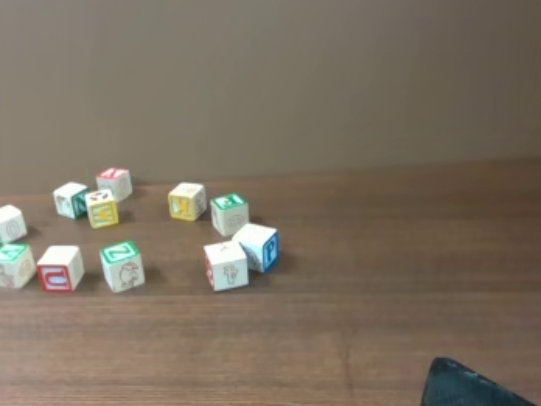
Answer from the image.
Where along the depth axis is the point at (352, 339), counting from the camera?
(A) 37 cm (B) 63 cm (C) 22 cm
A
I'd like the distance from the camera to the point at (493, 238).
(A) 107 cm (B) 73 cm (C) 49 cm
C
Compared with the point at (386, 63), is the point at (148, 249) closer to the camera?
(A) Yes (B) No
A
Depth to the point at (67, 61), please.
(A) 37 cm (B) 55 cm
B
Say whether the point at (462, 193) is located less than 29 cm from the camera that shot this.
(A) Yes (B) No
B
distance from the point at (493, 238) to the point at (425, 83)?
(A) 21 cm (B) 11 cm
A
